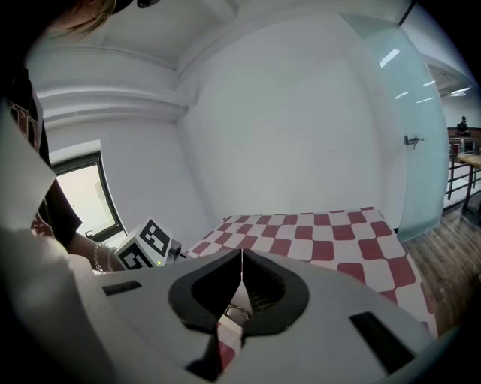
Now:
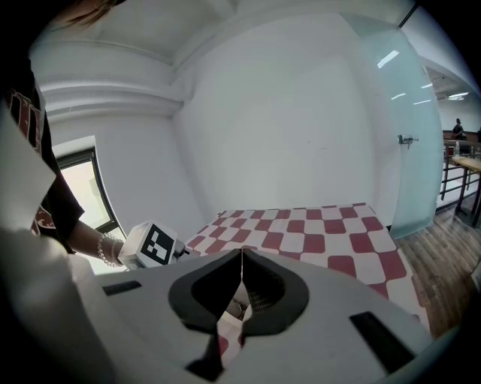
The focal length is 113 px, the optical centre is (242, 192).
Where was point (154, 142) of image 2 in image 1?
[159, 147]
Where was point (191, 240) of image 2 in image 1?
[196, 246]
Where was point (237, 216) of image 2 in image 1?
[243, 221]
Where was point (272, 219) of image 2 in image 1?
[279, 225]
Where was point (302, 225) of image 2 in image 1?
[310, 231]
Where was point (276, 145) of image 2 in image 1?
[282, 149]
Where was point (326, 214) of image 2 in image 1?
[334, 219]
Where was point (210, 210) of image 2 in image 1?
[216, 215]
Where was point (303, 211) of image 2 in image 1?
[310, 216]
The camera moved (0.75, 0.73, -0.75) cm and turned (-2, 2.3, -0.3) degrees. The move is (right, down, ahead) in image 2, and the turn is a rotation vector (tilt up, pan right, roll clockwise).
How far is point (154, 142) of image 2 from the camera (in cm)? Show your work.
Same point in image 1: (159, 147)
Lens distortion: too large to triangulate
Estimated depth ~ 112.8 cm
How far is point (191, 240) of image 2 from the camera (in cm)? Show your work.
Same point in image 1: (196, 246)
Lens distortion: too large to triangulate
Estimated depth ~ 50.8 cm
